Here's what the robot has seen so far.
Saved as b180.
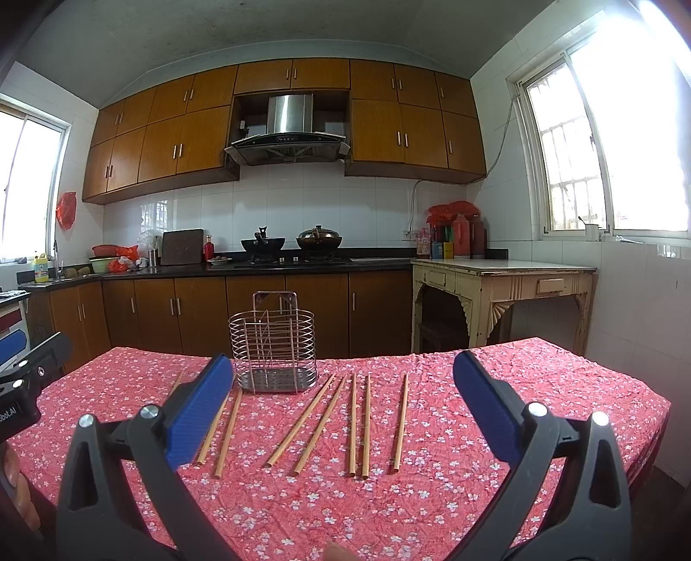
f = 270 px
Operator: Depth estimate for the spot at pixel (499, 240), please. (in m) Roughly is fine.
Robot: Looks like 1.8 m.
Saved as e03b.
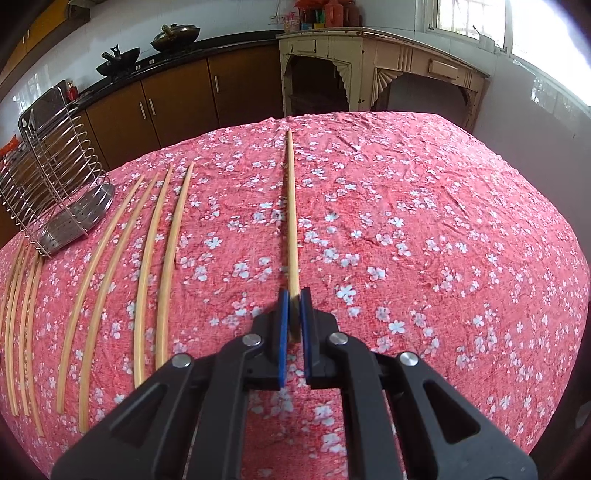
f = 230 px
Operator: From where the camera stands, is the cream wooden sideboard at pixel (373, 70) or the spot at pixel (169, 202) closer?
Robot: The nearer one is the spot at pixel (169, 202).
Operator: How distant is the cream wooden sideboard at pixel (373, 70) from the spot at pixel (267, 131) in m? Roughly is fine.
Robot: My estimate is 0.5 m.
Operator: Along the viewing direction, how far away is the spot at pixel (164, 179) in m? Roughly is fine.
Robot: That's 0.2 m.
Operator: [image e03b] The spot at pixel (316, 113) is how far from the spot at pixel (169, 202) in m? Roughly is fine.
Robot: Looks like 0.9 m.
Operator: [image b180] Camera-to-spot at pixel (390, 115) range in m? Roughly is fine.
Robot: Around 1.7 m.
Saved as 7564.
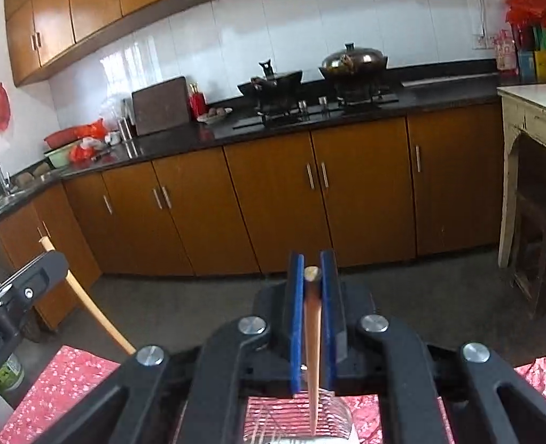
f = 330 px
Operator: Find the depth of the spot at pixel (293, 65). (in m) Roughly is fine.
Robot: The spot at pixel (293, 65) sits about 1.6 m away.
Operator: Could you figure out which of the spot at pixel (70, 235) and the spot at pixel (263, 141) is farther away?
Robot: The farther one is the spot at pixel (70, 235).
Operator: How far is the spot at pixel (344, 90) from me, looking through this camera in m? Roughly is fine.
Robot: Looks like 1.3 m.
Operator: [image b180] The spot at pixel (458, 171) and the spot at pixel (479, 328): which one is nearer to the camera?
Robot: That would be the spot at pixel (479, 328).
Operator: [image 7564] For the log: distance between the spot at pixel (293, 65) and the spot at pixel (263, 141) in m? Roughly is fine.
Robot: Estimated: 0.6 m.
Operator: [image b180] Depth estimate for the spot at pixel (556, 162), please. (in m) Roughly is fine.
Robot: Somewhere near 1.2 m.
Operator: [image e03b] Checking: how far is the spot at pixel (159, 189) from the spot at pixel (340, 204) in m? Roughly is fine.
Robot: Estimated: 0.2 m.
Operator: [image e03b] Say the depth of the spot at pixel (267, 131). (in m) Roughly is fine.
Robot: About 0.3 m.
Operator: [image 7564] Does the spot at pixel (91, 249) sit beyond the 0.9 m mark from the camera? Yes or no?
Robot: Yes.
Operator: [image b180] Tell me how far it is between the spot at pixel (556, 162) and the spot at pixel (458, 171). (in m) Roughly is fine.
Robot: Around 0.8 m.
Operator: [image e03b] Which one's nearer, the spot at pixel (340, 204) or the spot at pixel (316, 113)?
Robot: The spot at pixel (340, 204), I think.
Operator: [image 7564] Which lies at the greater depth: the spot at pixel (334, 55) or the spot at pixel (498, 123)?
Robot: The spot at pixel (334, 55) is deeper.
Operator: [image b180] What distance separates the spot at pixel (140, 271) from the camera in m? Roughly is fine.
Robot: It's about 1.6 m away.
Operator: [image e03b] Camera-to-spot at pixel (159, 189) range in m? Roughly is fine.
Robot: 0.2 m or so.
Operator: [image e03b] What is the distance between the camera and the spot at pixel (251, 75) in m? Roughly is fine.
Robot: Depth: 1.0 m.
